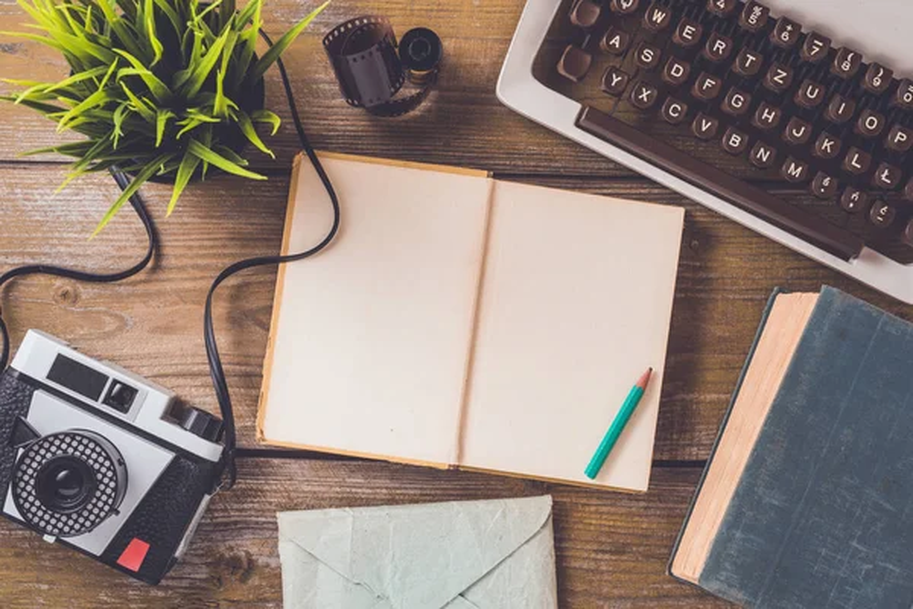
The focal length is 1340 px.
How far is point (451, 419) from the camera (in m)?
0.78
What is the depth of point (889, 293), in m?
0.78
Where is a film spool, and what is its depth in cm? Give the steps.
Position in the image: (382, 64)
Endpoints: (324, 47), (435, 79)
Size in pixels = √((435 − 324)² + (79 − 47)²) = 116 px
Actual size ≈ 6.7 cm
Depth = focal length × actual size ÷ size in pixels = 1340 × 6.7 ÷ 116 = 77.4 cm
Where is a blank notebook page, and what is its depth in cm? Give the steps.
Position in the image: (569, 334)
Endpoints: (545, 477), (591, 197)
Size in pixels = √((591 − 545)² + (477 − 197)²) = 284 px
Actual size ≈ 16.7 cm
Depth = focal length × actual size ÷ size in pixels = 1340 × 16.7 ÷ 284 = 78.8 cm
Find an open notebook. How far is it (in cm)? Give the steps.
Position in the image: (467, 322)
Endpoints: (276, 309), (665, 334)
Size in pixels = √((665 − 276)² + (334 − 309)²) = 390 px
Actual size ≈ 22.9 cm
Depth = focal length × actual size ÷ size in pixels = 1340 × 22.9 ÷ 390 = 78.7 cm
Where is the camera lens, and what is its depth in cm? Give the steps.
Position in the image: (69, 483)
Endpoints: (14, 504), (122, 460)
Size in pixels = √((122 − 14)² + (504 − 460)²) = 117 px
Actual size ≈ 6.4 cm
Depth = focal length × actual size ÷ size in pixels = 1340 × 6.4 ÷ 117 = 73.3 cm
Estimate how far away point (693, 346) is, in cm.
80.5
